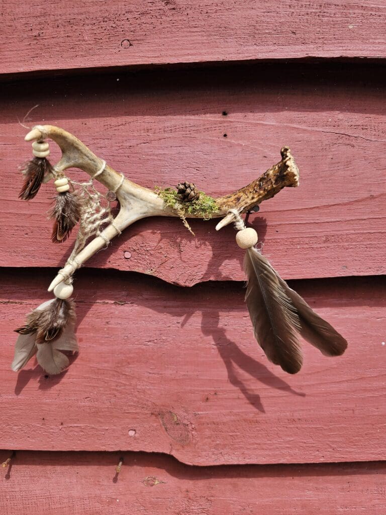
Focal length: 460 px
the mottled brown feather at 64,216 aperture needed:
2.7 centimeters
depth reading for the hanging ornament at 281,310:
41.5 centimeters
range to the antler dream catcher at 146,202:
42.9 centimeters
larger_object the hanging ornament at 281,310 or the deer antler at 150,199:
the deer antler
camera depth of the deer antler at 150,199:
42.9 centimeters
